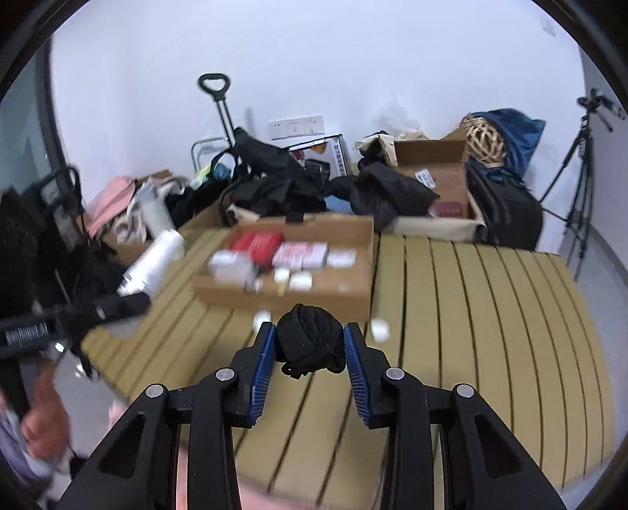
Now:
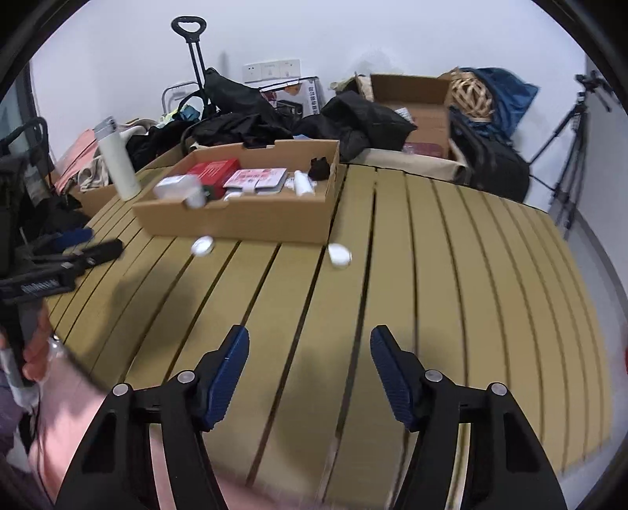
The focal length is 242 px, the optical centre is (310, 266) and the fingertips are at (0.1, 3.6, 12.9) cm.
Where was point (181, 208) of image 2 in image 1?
[242, 293]
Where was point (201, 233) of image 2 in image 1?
[260, 311]
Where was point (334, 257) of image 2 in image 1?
[375, 332]
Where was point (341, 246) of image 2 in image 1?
[380, 320]
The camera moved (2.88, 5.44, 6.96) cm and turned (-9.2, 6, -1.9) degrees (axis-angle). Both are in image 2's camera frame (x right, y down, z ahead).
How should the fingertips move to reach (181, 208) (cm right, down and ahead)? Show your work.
In image 1: (242, 293)
Lens distortion: too large to triangulate
Depth ≈ 28.5 cm
Right of the camera ≈ -17.2 cm
Down from the camera ≈ -7.8 cm
Offset = (right, down, depth) - fingertips = (-17.2, -7.8, 28.5) - (0.1, 3.6, 12.9) = (-17.3, -11.4, 15.6) cm
Between the fingers? no
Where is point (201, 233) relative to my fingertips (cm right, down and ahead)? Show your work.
In image 1: (260, 311)
Lens distortion: too large to triangulate
Depth ≈ 31.8 cm
Right of the camera ≈ -15.5 cm
Down from the camera ≈ -4.7 cm
Offset = (right, down, depth) - fingertips = (-15.5, -4.7, 31.8) - (0.1, 3.6, 12.9) = (-15.6, -8.3, 18.9) cm
Between the fingers? no
